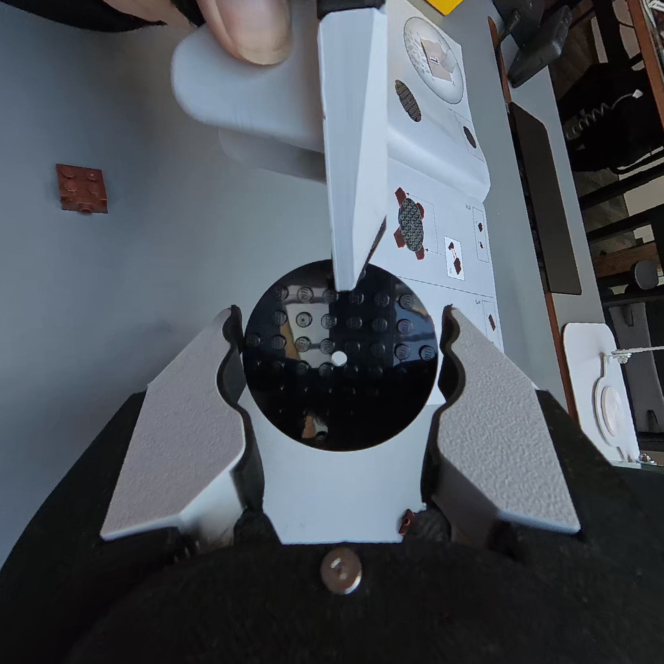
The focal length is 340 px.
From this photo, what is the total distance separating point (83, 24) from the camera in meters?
0.166

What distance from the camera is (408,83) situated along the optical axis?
29.8 centimetres

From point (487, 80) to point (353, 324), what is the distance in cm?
45.0

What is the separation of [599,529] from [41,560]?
3.67 inches

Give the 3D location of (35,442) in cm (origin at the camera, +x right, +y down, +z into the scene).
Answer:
(-10.9, 4.1, 13.2)

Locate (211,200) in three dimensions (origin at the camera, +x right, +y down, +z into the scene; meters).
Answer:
(-0.063, -0.070, 0.186)

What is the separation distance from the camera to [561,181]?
47.9 cm

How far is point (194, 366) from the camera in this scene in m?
0.099

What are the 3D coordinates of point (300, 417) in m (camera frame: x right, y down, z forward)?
(-0.010, 0.030, 0.118)

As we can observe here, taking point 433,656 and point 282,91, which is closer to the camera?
point 433,656

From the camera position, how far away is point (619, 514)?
0.058 meters

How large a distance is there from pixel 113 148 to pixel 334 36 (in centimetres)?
13.7

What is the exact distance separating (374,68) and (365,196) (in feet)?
0.091

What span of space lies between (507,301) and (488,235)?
2.73 inches

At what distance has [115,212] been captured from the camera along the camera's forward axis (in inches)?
6.30

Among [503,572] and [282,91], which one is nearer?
[503,572]

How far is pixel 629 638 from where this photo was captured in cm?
4.4

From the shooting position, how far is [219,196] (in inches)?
7.43

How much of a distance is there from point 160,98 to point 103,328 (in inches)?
4.87

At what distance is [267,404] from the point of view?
0.387ft
